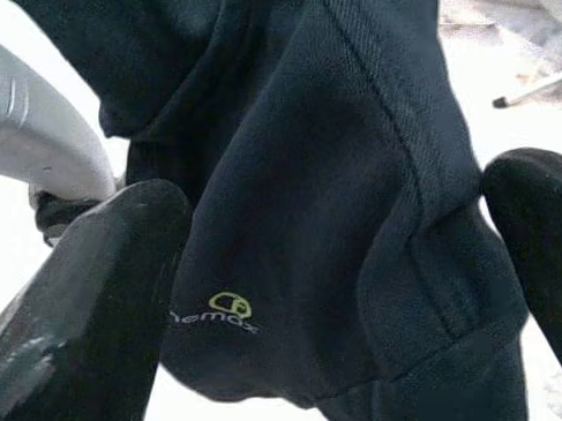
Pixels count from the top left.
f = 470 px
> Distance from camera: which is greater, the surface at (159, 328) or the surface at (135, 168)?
surface at (135, 168)
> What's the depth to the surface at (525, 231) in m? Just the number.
0.084
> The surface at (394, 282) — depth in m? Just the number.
0.095
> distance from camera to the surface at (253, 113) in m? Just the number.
0.109
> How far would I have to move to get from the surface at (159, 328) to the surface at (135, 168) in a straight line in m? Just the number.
0.101
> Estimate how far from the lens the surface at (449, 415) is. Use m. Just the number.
0.106
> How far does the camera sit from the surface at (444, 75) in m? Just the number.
0.095
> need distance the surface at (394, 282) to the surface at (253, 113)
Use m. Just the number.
0.050
